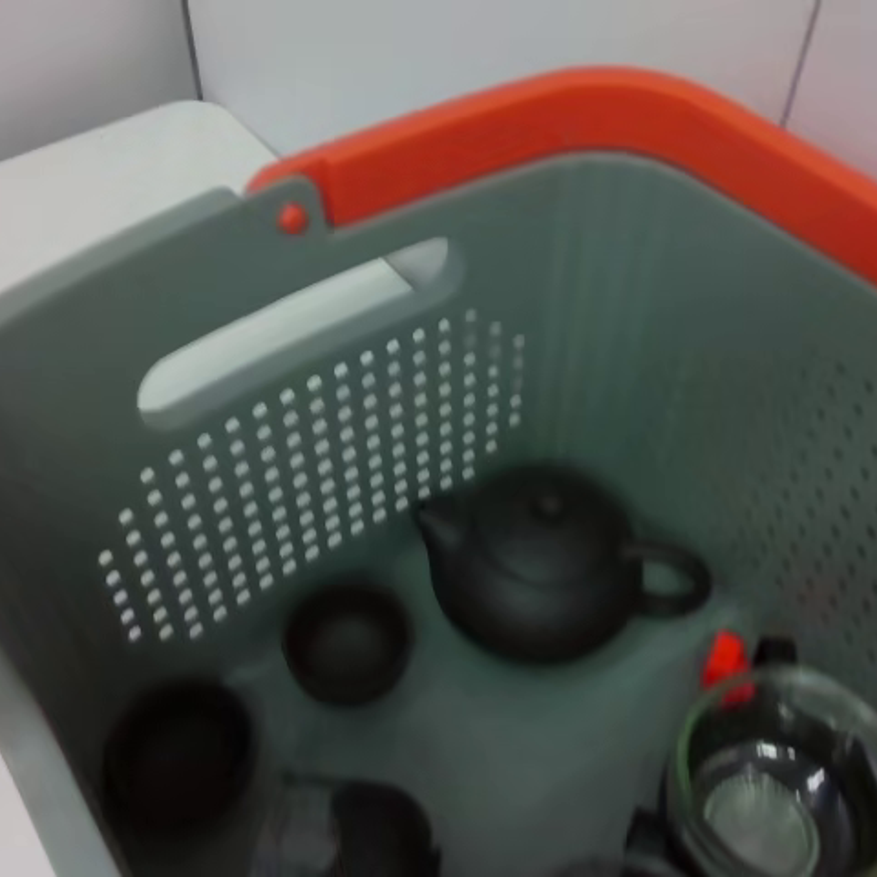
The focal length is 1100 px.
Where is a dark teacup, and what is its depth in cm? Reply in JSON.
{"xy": [344, 642], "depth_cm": 40.5}
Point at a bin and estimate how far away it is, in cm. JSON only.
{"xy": [324, 439], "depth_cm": 36.7}
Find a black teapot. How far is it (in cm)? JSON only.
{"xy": [539, 576], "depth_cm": 38.1}
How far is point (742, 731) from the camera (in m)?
0.38
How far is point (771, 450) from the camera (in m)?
0.37
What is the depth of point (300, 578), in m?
0.40
